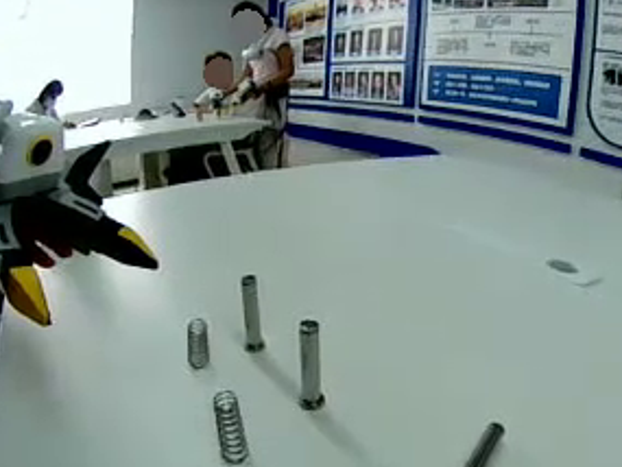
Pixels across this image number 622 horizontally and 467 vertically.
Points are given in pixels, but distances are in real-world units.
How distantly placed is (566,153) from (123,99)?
378.2cm

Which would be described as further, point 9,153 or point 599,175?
point 599,175

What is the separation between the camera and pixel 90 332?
1.214ft

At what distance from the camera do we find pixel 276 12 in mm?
4466

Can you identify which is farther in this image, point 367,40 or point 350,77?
point 350,77

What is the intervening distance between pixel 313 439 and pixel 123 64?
4.51 m

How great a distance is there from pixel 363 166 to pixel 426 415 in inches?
33.06

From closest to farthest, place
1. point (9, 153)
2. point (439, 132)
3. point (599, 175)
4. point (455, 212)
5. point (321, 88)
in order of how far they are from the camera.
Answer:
point (9, 153)
point (455, 212)
point (599, 175)
point (439, 132)
point (321, 88)

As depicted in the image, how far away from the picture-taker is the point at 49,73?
3.60m

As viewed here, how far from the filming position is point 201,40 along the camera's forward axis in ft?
14.10

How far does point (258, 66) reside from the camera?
2.63 m

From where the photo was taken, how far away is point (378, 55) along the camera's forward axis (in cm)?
325.5

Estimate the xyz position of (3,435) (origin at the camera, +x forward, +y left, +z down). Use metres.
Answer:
(0.243, 0.219, 0.123)

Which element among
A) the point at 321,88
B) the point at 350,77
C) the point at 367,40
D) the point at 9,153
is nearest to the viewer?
the point at 9,153

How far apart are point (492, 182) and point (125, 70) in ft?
13.24

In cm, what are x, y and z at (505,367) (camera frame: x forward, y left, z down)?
(31.1, -14.4, 9.8)

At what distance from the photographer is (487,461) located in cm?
22.2

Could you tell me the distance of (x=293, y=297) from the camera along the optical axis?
425 millimetres

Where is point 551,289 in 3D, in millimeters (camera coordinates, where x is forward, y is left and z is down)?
(439, -253, 54)

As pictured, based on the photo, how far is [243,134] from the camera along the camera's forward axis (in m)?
2.35

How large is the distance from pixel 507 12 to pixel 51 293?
8.510 feet

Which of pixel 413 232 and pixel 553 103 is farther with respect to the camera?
pixel 553 103

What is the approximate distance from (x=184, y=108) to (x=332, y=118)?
129.4 centimetres
